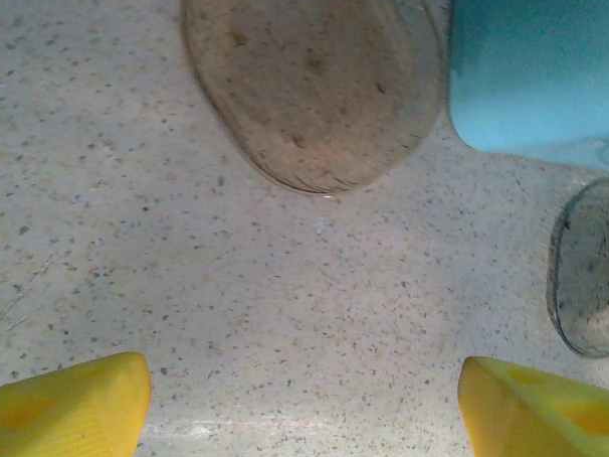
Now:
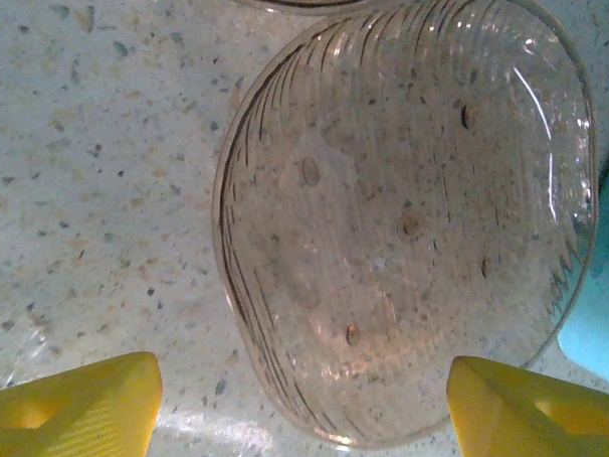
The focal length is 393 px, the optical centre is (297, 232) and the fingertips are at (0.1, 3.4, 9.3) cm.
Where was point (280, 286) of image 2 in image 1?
[241, 110]
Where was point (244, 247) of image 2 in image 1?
[212, 87]
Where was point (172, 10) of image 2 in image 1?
out of view
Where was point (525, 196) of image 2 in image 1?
[394, 36]
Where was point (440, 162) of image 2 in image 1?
[323, 20]
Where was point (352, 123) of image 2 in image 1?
[258, 4]
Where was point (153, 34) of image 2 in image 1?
out of view
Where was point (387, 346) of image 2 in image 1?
[326, 148]
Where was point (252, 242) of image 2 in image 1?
[216, 84]
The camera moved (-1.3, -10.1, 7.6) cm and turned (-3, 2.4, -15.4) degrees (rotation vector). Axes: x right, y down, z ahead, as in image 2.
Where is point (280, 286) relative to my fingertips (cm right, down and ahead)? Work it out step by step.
Match in image 1: (241, 110)
Lens distortion: small
Corrected for the turn = (241, 110) rotated by (3, -2.4, 15.4) degrees = (261, 74)
Shift in y = 74 - 286 = -212 px
Pixels from centre = 74 - 232 = -158 px
Depth = (focal length · move down - pixels from centre · move ahead) / shift = (393 · (-10.1) - (-158) · 7.6) / (-212) = (-3969.3 - (-1200.8)) / (-212) = -2768.5 / (-212) = 13.1 cm
Right of the camera = (x - centre x) · depth / focal length = (280 - 297) · 13.1 / 393 = -0.6 cm
Down from the camera = (y - centre y) · depth / focal length = (286 - 232) · 13.1 / 393 = 1.8 cm
From the fingertips = (right, down, depth) - fingertips = (-0.6, 1.8, 13.1) - (0.1, 3.4, 9.3) = (-0.7, -1.6, 3.8) cm
Would closing now pinch that exact spot? no
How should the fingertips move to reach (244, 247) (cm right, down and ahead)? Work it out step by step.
Match in image 1: (212, 87)
Lens distortion: small
Corrected for the turn = (212, 87) rotated by (3, -2.4, 15.4) degrees = (239, 42)
Shift in y = 42 - 247 = -205 px
Pixels from centre = 42 - 232 = -190 px
Depth = (focal length · move down - pixels from centre · move ahead) / shift = (393 · (-10.1) - (-190) · 7.6) / (-205) = (-3969.3 - (-1444)) / (-205) = -2525.3 / (-205) = 12.3 cm
Right of the camera = (x - centre x) · depth / focal length = (244 - 297) · 12.3 / 393 = -1.7 cm
Down from the camera = (y - centre y) · depth / focal length = (247 - 232) · 12.3 / 393 = 0.5 cm
From the fingertips = (right, down, depth) - fingertips = (-1.7, 0.5, 12.3) - (0.1, 3.4, 9.3) = (-1.8, -2.9, 3.0) cm
Would closing now pinch that exact spot? no
